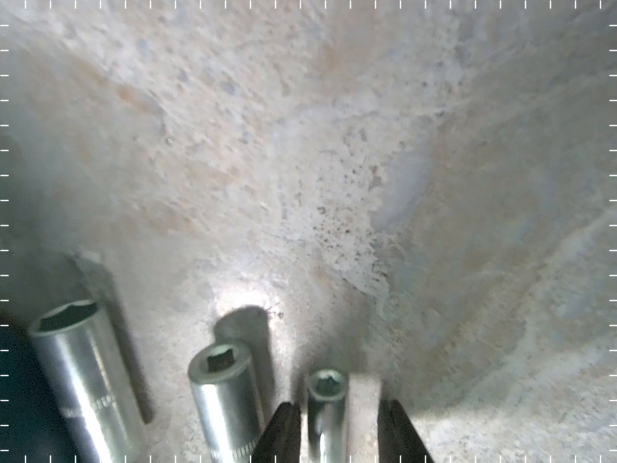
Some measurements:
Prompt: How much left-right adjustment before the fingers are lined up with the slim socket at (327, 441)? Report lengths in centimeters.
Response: 0.2 cm to the left

